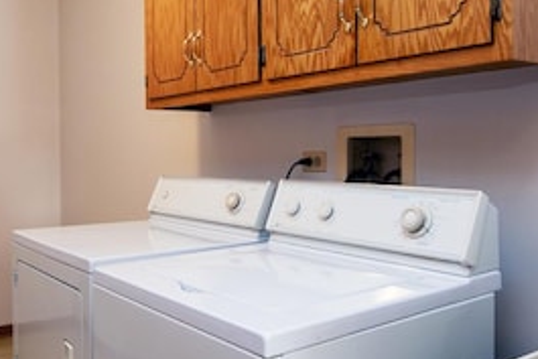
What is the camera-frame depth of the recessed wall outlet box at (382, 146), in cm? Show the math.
Opposite edges: (335, 154), (415, 154)
True span across the line of sight ≈ 25.5 cm
Span in pixels = 415 - 335 = 80 px
Focal length ≈ 570 px
Depth = focal length * true span / span in pixels = 570 * 25.5 / 80 = 181.7 cm
